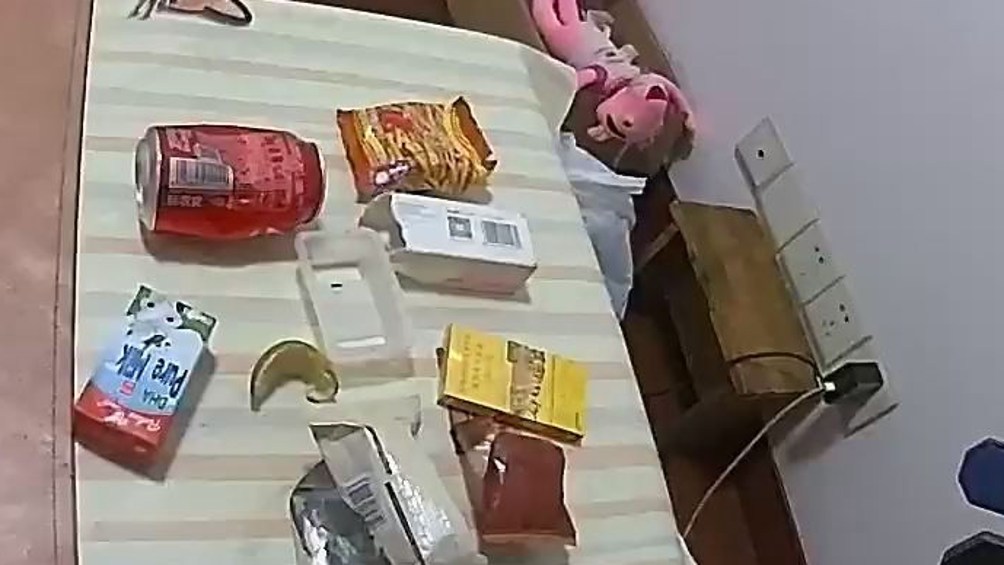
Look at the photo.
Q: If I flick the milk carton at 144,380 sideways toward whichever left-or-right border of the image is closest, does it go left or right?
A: Left.
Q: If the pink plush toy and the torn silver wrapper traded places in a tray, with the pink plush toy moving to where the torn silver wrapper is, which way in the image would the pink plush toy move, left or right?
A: Left.
